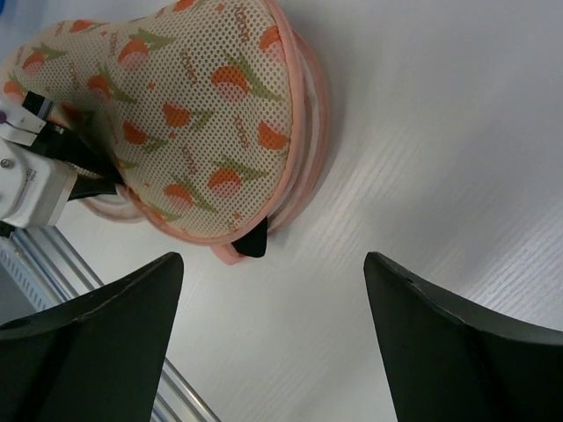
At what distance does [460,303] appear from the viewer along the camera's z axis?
0.090m

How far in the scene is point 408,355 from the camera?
0.100 m

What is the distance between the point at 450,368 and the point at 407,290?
0.028 m

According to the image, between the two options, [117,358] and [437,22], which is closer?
[117,358]

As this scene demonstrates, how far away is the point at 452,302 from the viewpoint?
90 mm

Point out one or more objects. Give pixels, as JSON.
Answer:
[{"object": "bra", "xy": [215, 114]}]

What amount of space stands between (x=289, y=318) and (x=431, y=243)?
0.130 m

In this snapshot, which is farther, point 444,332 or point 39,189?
point 39,189

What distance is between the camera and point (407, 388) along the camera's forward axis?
0.331 feet

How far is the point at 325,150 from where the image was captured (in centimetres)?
25.3

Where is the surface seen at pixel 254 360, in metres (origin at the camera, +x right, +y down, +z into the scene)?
(-0.025, 0.135, 0.308)

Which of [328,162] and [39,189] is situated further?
[328,162]

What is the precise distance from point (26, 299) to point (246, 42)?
49.2 cm

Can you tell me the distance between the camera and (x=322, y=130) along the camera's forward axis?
24.2 centimetres

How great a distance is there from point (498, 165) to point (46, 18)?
489mm

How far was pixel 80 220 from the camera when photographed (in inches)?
15.95

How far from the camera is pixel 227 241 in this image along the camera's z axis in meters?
0.254

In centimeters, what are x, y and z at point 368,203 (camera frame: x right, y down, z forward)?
(6.1, -0.5, 24.4)
